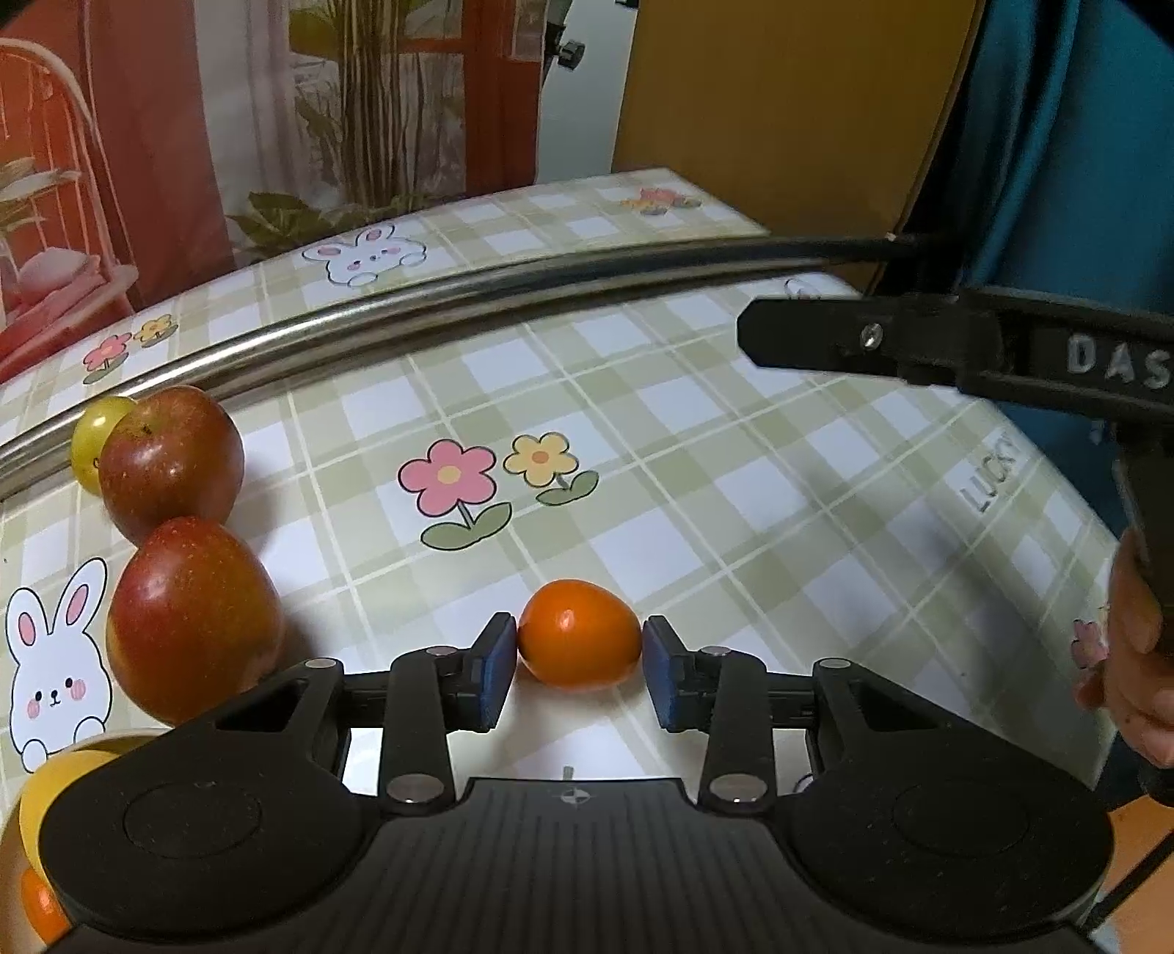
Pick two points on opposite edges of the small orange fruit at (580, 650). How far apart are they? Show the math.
Actual size ≈ 3.2 cm
Endpoints: (580, 580), (580, 689)
Size in pixels = 689 − 580 = 109 px
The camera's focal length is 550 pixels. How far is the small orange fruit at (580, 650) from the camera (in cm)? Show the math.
Distance from the camera = focal length × actual size / size in pixels = 550 × 3.2 / 109 = 16.1 cm
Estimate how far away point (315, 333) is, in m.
0.243
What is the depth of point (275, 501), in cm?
21.1
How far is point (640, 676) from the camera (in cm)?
18.4
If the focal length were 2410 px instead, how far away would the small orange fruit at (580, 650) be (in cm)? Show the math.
Distance from the camera = focal length × actual size / size in pixels = 2410 × 3.2 / 109 = 70.8 cm
